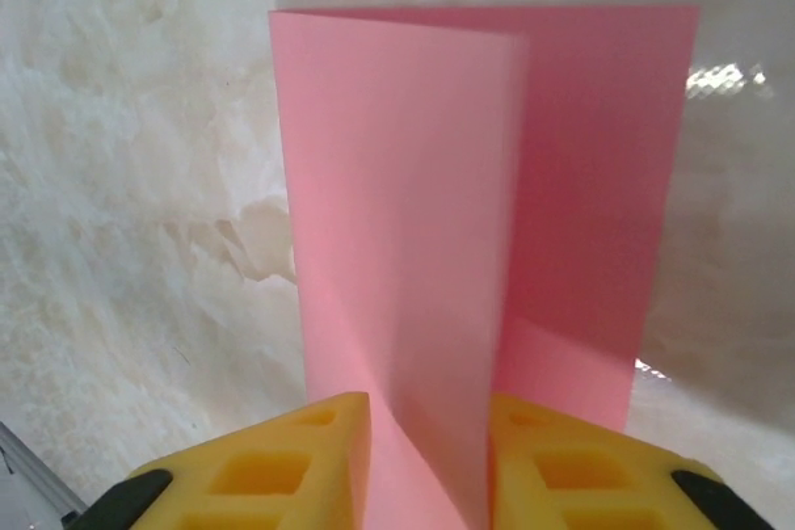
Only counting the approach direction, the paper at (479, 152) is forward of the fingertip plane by 2cm.
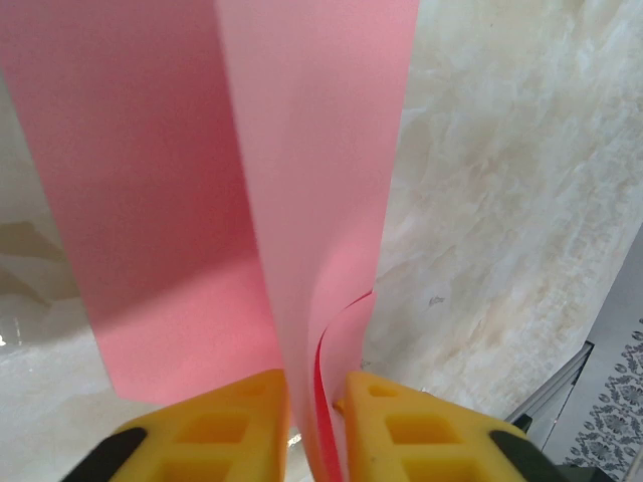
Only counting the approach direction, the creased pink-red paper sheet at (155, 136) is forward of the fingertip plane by 2cm.
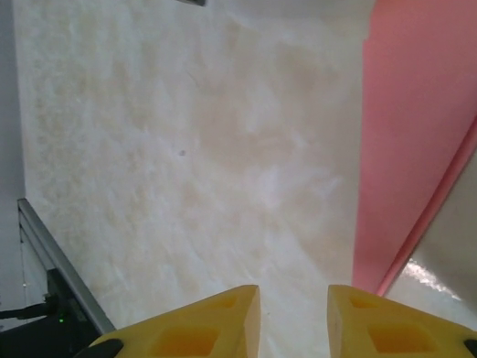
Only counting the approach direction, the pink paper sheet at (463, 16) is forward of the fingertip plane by 3cm.
